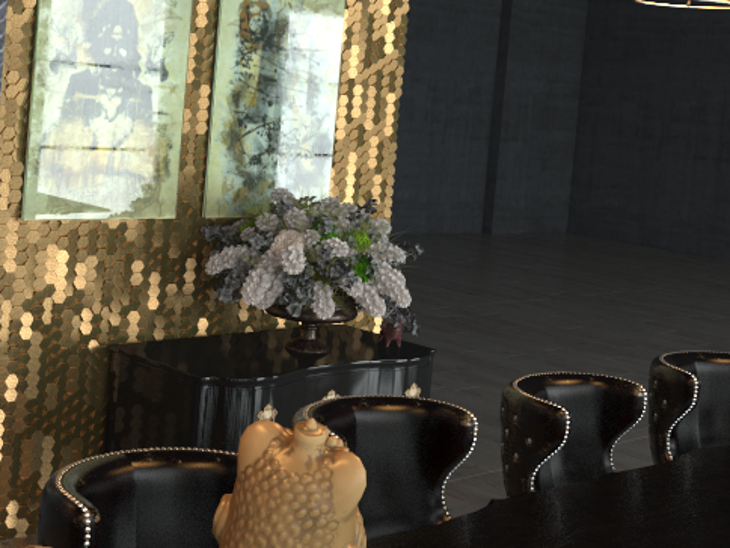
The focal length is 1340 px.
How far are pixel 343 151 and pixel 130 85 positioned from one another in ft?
4.12

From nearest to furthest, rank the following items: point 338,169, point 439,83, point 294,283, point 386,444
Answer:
point 386,444 → point 294,283 → point 338,169 → point 439,83

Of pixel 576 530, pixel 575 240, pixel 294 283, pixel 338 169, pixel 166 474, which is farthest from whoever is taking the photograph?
pixel 575 240

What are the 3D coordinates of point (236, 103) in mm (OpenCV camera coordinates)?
(-545, -719, 5604)

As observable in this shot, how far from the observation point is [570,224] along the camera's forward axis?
18661 mm

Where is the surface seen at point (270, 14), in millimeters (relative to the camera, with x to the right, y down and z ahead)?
(-404, -1111, 5655)

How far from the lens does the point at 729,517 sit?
3204mm

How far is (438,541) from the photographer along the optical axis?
2851 mm

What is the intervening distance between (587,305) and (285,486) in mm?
10872

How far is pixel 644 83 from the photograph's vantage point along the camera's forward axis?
1770cm

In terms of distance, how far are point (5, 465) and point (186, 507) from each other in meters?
2.69

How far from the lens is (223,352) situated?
5400mm

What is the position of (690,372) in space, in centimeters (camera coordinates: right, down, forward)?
(95, 28, 400)

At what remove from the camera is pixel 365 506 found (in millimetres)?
3251

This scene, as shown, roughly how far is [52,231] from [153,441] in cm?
89

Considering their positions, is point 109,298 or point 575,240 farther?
point 575,240

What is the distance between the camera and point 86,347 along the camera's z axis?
5310mm

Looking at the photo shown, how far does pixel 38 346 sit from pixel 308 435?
146 inches

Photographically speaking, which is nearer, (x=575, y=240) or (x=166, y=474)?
(x=166, y=474)

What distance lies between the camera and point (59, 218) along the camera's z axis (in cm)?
509

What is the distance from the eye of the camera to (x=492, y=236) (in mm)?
17399

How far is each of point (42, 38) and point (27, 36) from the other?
56 mm

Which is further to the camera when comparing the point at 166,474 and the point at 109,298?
the point at 109,298
